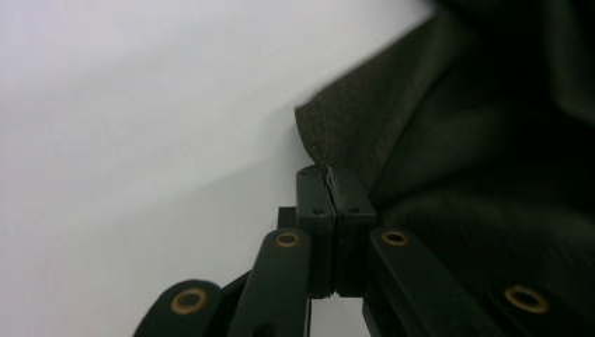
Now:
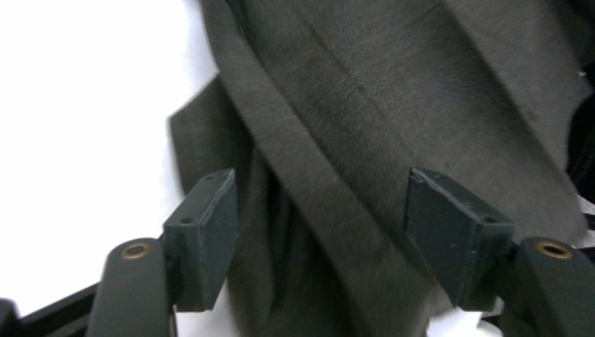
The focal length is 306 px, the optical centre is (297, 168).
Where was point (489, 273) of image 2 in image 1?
on the gripper
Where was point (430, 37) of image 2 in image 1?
out of view
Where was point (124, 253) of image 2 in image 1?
on the gripper
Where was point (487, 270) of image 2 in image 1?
on the gripper
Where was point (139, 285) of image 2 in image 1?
on the gripper
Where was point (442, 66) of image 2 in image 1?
out of view
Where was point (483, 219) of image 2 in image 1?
on the gripper
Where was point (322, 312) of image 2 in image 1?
out of view
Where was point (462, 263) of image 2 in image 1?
on the gripper
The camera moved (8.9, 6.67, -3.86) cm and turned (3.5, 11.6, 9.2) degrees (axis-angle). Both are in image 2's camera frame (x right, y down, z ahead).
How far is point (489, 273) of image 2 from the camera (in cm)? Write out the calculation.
In image 1: it moves with the camera, so can't triangulate
Estimated depth ≈ 7.2 cm
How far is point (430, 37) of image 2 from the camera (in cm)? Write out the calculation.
In image 1: out of view, so can't triangulate
Estimated depth ≈ 18.7 cm
